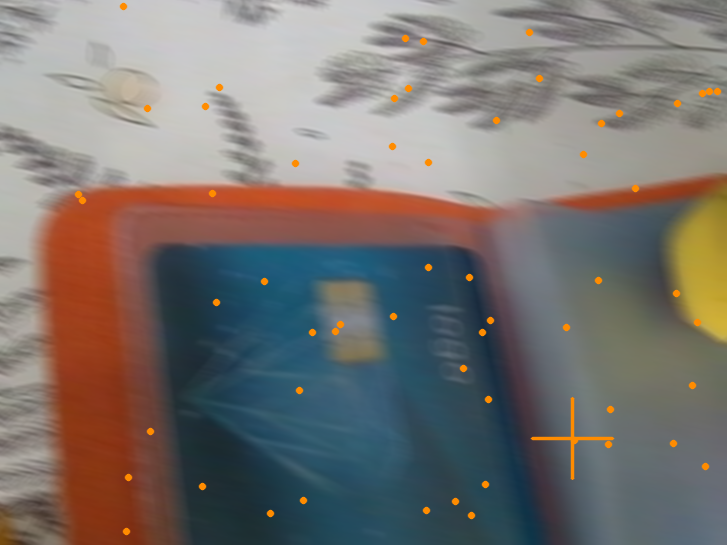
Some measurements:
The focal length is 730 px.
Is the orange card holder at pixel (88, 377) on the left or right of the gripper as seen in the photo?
From what I can see, left.
